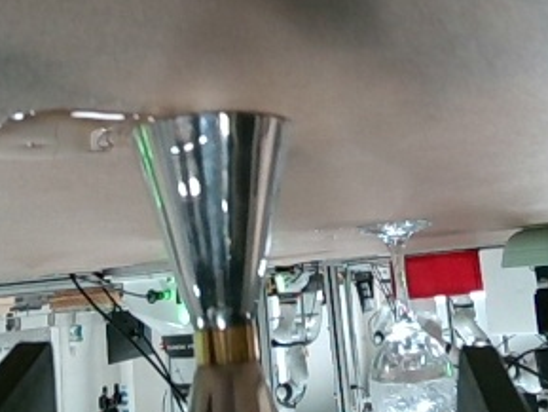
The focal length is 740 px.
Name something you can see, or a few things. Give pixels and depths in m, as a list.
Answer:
- jigger (211, 223): 0.178 m

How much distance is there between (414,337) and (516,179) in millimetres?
322

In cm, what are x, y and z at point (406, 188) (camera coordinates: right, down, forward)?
(6.7, -0.9, 37.1)

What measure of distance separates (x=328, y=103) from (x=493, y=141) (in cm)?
9.9

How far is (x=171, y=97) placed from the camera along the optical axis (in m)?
0.153

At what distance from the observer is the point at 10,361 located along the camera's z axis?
0.483ft

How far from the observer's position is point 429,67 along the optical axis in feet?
0.476

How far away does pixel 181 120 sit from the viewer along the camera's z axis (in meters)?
0.171

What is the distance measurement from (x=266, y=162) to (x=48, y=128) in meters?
0.052

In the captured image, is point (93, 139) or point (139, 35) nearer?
point (139, 35)

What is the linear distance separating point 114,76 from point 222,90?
0.025m

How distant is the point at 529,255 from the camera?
1.073 metres

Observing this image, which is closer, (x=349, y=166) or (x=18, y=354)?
(x=18, y=354)

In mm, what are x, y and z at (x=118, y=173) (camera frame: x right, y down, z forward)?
(-50, -11, 242)

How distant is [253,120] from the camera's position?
6.84 inches

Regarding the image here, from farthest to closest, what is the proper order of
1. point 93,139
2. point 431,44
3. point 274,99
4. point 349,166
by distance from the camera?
point 349,166 → point 93,139 → point 274,99 → point 431,44

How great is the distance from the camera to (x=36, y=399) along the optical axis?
5.93 inches

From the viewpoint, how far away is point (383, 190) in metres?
0.370
